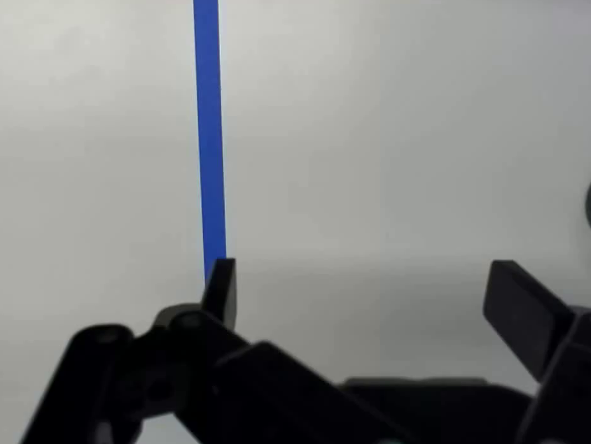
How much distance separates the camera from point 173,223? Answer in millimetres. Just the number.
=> 473
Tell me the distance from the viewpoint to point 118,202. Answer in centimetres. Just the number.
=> 47.2
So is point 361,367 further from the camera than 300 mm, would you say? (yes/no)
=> Yes
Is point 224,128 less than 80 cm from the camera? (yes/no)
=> Yes
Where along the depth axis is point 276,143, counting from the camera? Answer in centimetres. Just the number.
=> 45.5
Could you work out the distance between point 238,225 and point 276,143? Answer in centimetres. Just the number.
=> 9.1
